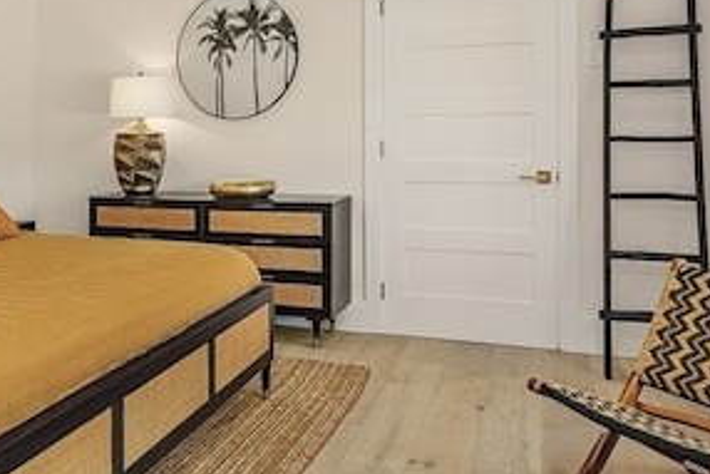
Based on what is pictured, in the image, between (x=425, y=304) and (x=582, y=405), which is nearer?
(x=582, y=405)

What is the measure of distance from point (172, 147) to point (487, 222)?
187 cm

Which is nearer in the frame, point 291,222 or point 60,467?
point 60,467

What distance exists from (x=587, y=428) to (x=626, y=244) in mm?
1263

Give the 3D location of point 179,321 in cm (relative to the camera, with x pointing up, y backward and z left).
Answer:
(-27, -246, 56)

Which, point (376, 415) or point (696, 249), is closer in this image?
point (376, 415)

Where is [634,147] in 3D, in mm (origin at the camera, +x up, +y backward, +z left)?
(457, -4051, -1312)

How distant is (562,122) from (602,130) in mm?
180

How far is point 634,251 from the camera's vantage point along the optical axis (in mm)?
4076

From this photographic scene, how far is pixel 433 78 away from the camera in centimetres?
422

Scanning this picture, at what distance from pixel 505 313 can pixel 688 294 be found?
166 cm

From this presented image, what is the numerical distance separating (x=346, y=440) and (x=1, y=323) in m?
1.46

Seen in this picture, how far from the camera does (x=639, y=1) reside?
395 cm

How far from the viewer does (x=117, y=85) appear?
4.27 m

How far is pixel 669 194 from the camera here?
13.0ft

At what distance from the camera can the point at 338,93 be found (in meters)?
4.34

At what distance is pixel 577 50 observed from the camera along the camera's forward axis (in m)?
4.02

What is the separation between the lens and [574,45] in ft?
13.2

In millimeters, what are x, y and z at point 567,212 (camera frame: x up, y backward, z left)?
(147, -4133, -1016)

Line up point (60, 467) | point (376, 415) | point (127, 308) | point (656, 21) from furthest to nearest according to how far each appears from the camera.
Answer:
point (656, 21) → point (376, 415) → point (127, 308) → point (60, 467)

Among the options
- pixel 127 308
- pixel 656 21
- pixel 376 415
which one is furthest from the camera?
pixel 656 21

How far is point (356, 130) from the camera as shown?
435 centimetres

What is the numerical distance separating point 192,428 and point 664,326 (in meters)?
1.52
